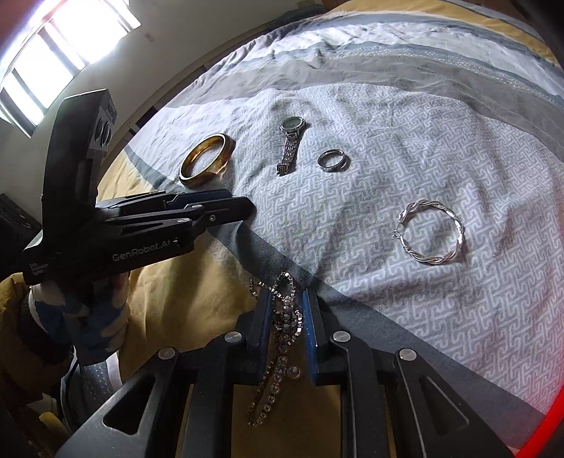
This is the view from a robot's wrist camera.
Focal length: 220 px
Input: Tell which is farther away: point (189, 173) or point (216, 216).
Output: point (189, 173)
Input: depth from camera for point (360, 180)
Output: about 12.6 centimeters
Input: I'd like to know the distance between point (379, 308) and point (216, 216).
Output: about 11.5 centimeters
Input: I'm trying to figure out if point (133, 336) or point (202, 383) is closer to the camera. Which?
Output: point (202, 383)
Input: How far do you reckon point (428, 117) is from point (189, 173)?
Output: about 24.9 centimeters
